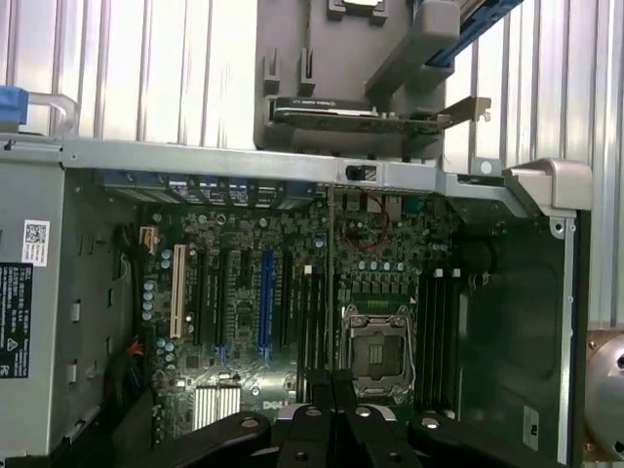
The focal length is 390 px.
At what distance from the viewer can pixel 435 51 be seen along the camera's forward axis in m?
0.302

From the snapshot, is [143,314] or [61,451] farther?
[143,314]

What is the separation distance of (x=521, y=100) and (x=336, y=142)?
23.6cm

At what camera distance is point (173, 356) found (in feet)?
1.191

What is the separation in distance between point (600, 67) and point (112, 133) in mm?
573

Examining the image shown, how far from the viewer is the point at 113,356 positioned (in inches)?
12.12

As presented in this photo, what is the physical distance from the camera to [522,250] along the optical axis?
0.319 meters

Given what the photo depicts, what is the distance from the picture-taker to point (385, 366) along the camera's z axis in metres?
0.395

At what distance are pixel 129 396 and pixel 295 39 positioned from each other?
371mm

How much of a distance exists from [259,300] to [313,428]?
284mm

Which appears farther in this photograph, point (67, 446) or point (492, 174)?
point (492, 174)

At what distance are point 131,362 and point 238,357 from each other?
0.324 ft

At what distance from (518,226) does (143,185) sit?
296mm

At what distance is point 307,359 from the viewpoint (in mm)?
383

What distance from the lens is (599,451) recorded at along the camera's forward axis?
1.466ft

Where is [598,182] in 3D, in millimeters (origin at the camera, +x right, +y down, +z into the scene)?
(355, -69, 469)

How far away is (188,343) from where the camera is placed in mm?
366

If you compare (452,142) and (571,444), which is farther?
(452,142)

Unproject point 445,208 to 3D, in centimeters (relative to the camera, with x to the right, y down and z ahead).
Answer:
(13.6, -3.1, 38.8)

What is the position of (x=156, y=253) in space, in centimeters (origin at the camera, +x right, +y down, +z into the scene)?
(-14.6, 1.4, 36.2)

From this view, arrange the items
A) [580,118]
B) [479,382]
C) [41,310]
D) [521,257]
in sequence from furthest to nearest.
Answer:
[580,118] > [479,382] > [521,257] > [41,310]

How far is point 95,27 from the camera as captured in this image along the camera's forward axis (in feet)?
1.224

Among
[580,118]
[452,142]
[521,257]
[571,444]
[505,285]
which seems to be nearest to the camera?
[571,444]
